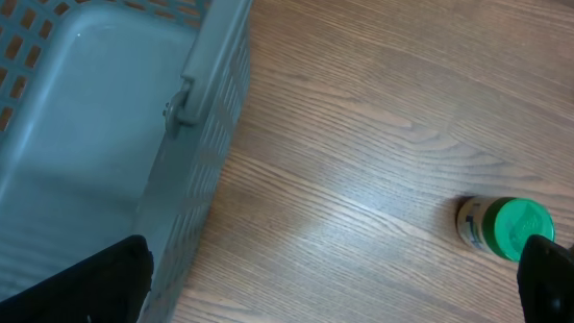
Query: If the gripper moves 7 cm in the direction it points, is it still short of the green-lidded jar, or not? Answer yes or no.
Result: Yes.
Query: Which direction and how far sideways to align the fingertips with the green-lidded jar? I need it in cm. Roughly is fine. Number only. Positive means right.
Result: +16
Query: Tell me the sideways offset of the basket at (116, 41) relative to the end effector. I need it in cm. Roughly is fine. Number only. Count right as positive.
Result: -25
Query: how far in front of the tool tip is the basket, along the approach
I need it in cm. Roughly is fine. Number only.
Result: 36
